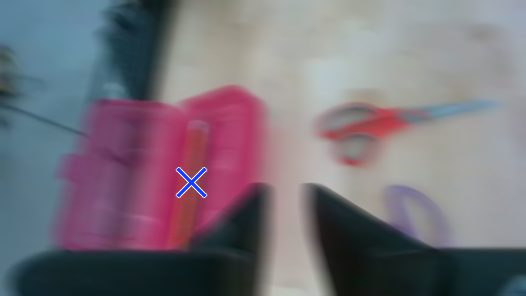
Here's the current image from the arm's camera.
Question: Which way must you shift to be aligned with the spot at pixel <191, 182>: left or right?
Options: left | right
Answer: left

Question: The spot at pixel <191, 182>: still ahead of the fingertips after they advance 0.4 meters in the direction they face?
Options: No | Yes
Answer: No

